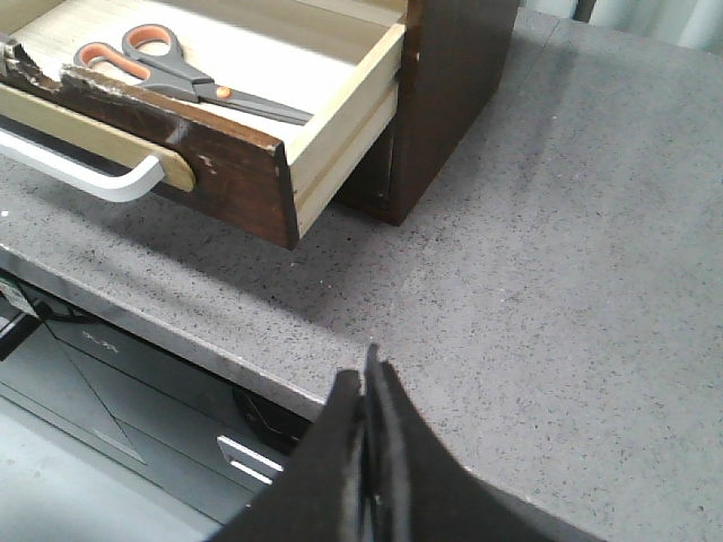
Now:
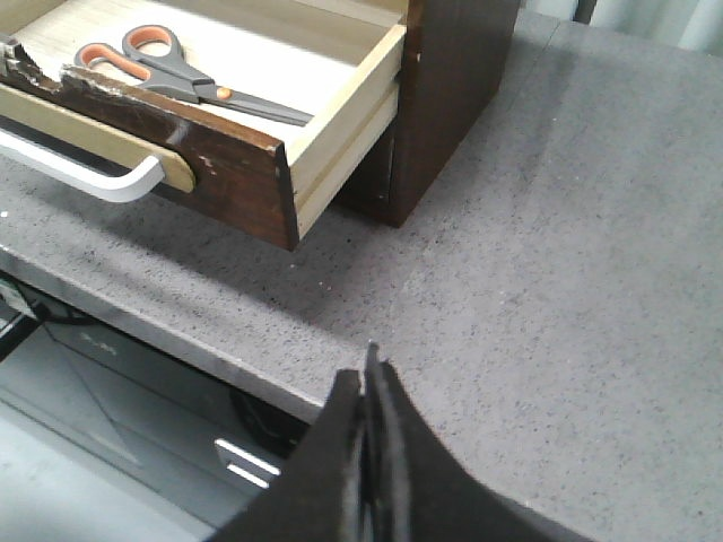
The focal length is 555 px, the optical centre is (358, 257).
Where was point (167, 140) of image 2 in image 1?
[167, 140]
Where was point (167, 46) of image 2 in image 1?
[167, 46]
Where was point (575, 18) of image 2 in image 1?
[575, 17]
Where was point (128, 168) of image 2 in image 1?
[128, 168]
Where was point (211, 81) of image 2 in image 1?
[211, 81]
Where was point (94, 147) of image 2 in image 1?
[94, 146]
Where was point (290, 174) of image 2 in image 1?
[290, 173]
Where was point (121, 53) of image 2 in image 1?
[121, 53]
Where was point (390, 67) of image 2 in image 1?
[389, 65]
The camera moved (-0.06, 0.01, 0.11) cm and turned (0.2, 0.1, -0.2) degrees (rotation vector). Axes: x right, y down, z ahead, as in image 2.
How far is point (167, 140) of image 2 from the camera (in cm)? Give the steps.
Match in image 1: (167, 140)
Lens distortion: small
Corrected for the turn = (167, 140) rotated by (-0.2, -0.1, 0.2) degrees = (166, 141)
Parallax in x = 166 - 167 = -1 px, too small to triangulate
Estimated depth ≈ 29.9 cm
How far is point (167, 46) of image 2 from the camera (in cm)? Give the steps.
Match in image 1: (167, 46)
Lens distortion: small
Corrected for the turn = (167, 46) rotated by (-0.2, -0.1, 0.2) degrees = (167, 47)
Parallax in y = 47 - 46 = 1 px, too small to triangulate
Estimated depth ≈ 42.6 cm
